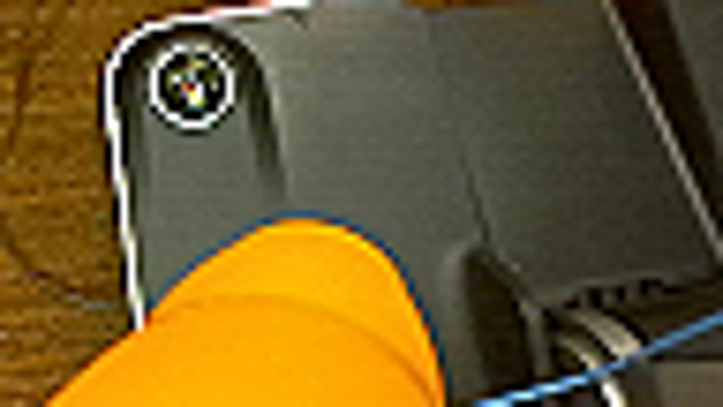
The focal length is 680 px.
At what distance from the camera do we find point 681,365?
1.096ft

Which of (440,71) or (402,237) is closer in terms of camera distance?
(402,237)

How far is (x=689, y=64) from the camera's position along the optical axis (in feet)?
1.740

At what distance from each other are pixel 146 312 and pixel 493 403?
0.694 feet

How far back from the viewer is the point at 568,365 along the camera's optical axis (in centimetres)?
37.9

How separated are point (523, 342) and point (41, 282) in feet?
1.632

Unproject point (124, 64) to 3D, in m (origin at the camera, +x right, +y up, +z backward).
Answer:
(-0.152, 0.089, -0.432)

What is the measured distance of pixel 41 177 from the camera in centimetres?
68.0

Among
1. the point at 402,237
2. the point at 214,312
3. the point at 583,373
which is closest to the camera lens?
the point at 214,312

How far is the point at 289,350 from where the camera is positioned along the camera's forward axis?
0.101 metres

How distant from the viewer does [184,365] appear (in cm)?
9.4

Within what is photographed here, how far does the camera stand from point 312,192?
0.441 meters

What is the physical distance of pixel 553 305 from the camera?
0.480 metres

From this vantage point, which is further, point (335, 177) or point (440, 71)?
point (440, 71)

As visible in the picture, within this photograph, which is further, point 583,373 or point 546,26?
point 546,26

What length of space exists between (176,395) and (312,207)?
0.352 meters

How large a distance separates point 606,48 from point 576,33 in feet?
0.088

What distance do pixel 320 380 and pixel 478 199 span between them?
0.411 meters

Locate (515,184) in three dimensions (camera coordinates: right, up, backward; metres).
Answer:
(0.111, 0.013, -0.506)

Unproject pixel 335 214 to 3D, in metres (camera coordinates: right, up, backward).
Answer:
(-0.018, -0.007, -0.438)

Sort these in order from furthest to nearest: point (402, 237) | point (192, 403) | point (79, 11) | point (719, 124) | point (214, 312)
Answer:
point (79, 11) > point (719, 124) > point (402, 237) > point (214, 312) > point (192, 403)

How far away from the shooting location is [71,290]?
0.676 m

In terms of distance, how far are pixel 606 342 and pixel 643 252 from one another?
0.526 feet
